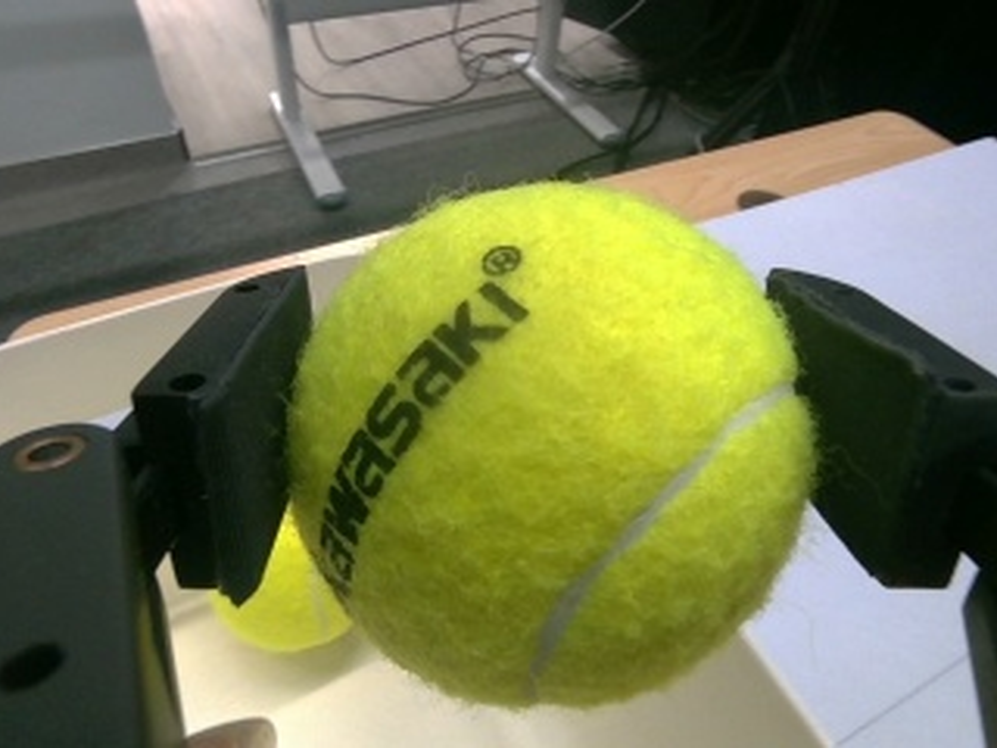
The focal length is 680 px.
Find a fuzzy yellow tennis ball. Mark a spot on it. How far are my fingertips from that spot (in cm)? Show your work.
Where the fingertips would meet: pixel (521, 344), depth ≈ 10.8 cm
Fuzzy yellow tennis ball: pixel (549, 434), depth ≈ 7.1 cm
Forward = object depth - fingertip depth = 7.1 - 10.8 = -3.7 cm
Right of the fingertips ≈ 0.1 cm
Down from the fingertips ≈ 1.1 cm
Distance = √(forward² + right² + down²) = √((-3.7)² + 0.1² + 1.1²) = 3.9 cm
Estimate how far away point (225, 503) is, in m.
0.08
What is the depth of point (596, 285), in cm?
7.6
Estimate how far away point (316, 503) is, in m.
0.09
